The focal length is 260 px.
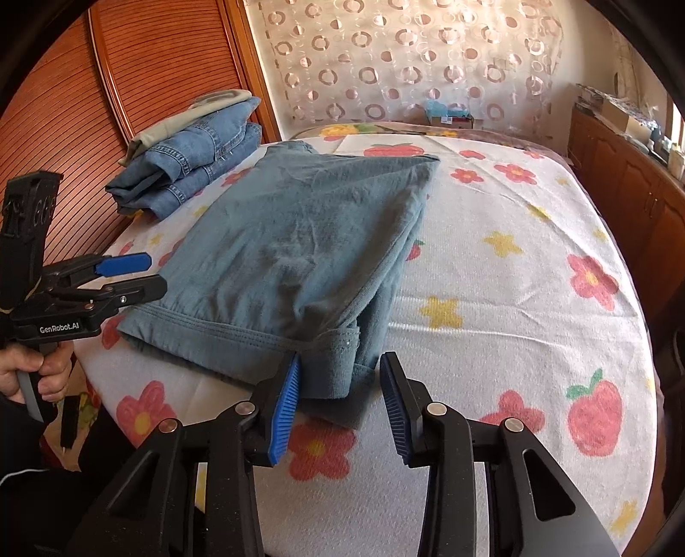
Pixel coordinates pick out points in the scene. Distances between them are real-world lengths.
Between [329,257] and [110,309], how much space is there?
0.152 meters

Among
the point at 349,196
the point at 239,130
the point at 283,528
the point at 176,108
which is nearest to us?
the point at 283,528

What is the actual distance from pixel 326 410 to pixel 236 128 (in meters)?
0.402

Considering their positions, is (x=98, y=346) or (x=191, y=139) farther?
(x=191, y=139)

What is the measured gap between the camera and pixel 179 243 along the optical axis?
250 millimetres

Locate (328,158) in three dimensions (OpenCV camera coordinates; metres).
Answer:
(-0.008, -0.162, 0.292)

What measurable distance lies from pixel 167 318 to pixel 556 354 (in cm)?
23.3

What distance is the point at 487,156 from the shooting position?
266 millimetres

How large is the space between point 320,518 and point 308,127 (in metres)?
2.683

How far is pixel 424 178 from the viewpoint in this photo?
0.221m

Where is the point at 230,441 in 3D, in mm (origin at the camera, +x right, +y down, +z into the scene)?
(-28, 38, 66)

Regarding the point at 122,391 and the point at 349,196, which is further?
the point at 349,196

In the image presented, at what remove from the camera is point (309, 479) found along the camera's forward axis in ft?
0.327

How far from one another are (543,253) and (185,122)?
0.416 metres

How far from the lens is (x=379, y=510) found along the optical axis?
3.36 inches

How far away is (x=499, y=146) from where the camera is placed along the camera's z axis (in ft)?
0.957

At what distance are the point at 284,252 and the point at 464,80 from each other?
7.301 feet

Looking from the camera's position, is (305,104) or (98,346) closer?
(98,346)

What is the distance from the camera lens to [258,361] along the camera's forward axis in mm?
138

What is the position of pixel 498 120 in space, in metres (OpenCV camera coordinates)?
(1.225, -1.359, 1.516)

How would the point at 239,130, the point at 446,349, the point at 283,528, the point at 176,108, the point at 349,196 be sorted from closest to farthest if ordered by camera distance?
1. the point at 283,528
2. the point at 446,349
3. the point at 349,196
4. the point at 239,130
5. the point at 176,108

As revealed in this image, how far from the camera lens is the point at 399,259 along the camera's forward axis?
0.534 ft

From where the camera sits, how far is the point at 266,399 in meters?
0.087
